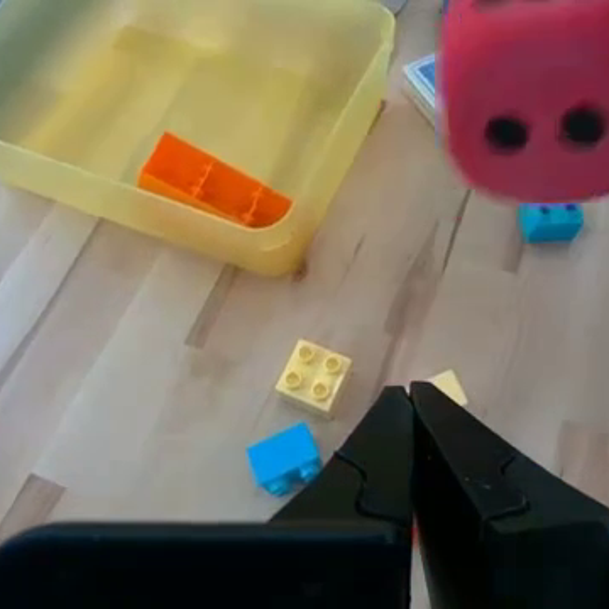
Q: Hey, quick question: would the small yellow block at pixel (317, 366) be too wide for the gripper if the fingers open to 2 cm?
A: Yes.
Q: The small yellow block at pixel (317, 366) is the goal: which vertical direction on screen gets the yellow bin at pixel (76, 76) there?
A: Down.
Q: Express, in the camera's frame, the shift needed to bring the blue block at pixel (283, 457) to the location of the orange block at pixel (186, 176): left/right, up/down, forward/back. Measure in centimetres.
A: Left: 6.2 cm, up: 14.7 cm, forward: 4.7 cm.
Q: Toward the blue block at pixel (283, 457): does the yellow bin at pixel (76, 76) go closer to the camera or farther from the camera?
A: Closer.
